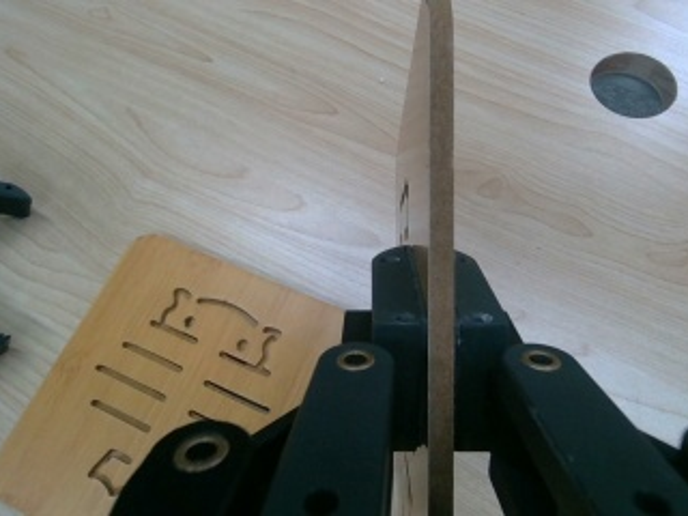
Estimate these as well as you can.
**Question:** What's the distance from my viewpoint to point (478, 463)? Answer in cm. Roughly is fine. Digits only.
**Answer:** 20

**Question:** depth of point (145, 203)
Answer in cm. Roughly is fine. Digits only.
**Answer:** 28

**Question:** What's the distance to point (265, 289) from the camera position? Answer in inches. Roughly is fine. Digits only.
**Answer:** 10

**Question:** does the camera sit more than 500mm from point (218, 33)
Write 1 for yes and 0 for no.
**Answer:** 0

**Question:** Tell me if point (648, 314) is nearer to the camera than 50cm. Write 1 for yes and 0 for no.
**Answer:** 1

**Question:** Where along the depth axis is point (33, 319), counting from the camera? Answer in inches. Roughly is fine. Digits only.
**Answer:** 10

